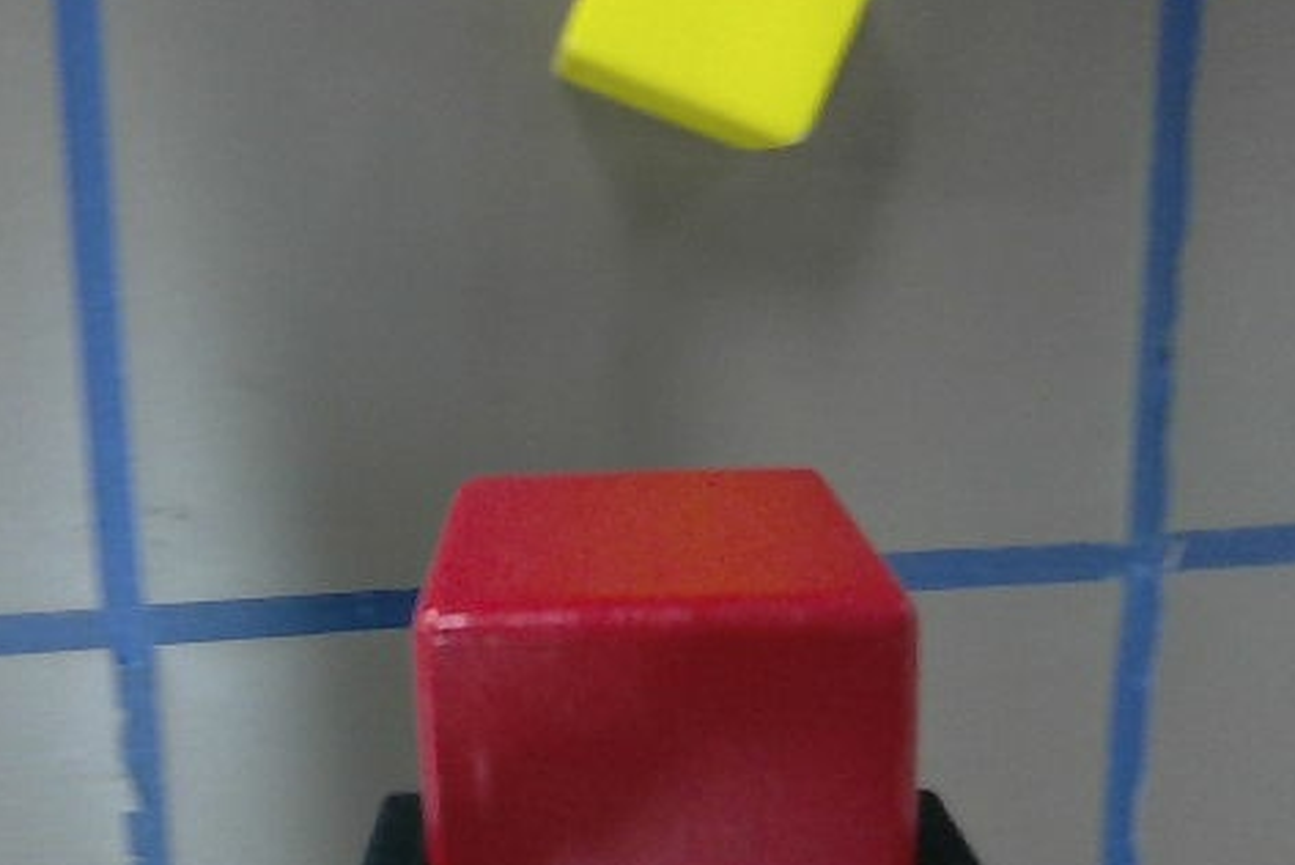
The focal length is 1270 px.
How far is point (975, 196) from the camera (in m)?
0.292
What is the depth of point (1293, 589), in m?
0.311
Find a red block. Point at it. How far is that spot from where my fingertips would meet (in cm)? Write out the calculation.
Where the fingertips would meet: at (654, 862), depth ≈ 16.0 cm
Red block: at (668, 660), depth ≈ 12.5 cm
Forward = object depth − fingertip depth = 12.5 − 16.0 = -3.5 cm
Right of the fingertips ≈ -0.1 cm
Down from the fingertips ≈ -3.3 cm
Distance = √(forward² + right² + down²) = √((-3.5)² + (-0.1)² + (-3.3)²) = 4.8 cm
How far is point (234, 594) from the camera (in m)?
0.299
